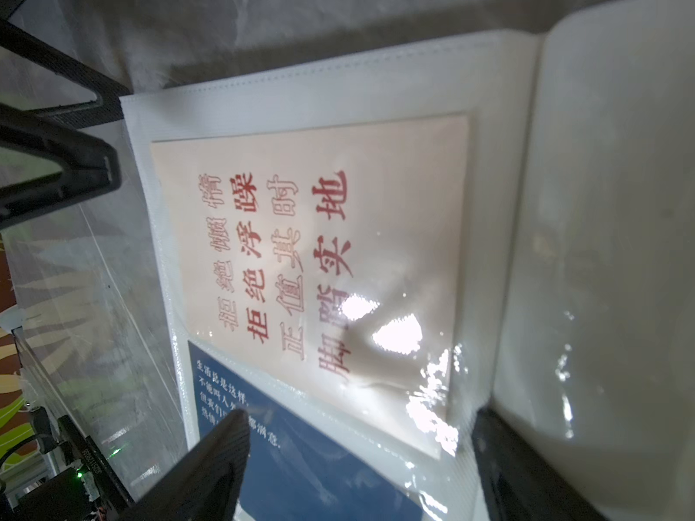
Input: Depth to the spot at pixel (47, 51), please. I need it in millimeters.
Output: 141 mm
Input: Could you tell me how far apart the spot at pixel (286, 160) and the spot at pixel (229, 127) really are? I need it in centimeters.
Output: 2.7 cm
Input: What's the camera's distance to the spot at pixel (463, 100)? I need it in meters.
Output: 0.063 m
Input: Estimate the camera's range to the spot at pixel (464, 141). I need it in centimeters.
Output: 6.2 cm
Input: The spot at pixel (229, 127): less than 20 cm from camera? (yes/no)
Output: yes
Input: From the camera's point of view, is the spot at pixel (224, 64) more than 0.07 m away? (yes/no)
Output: yes
